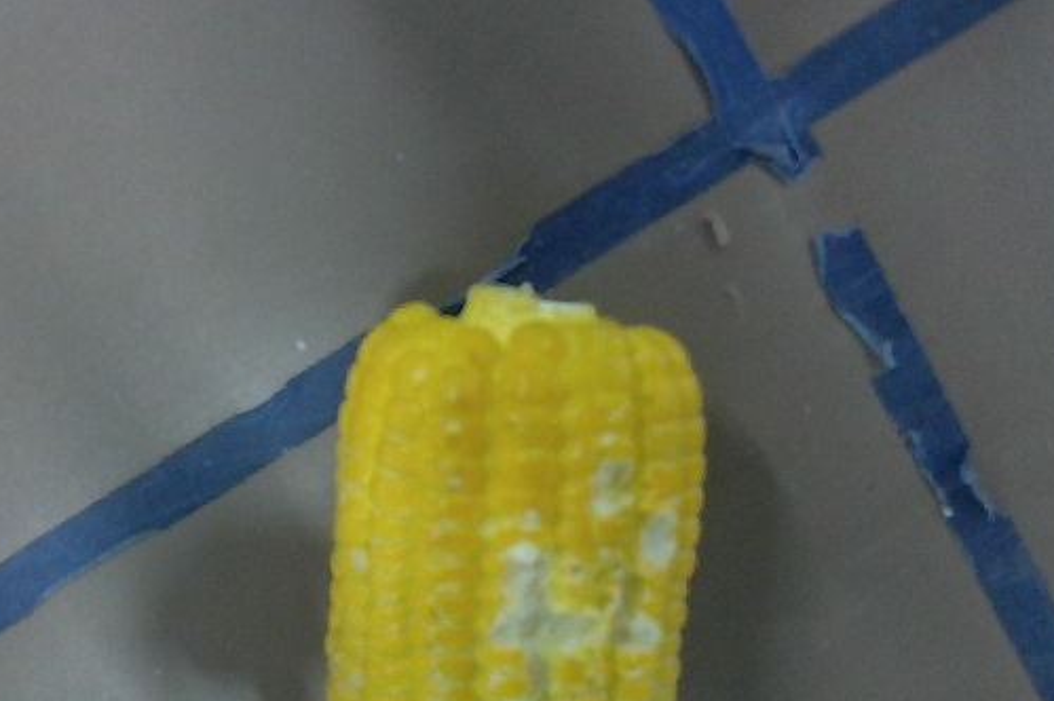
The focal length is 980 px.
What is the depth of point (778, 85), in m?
0.16
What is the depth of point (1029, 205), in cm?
16.0
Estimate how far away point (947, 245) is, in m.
0.16
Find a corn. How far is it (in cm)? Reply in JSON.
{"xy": [520, 482], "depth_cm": 12.0}
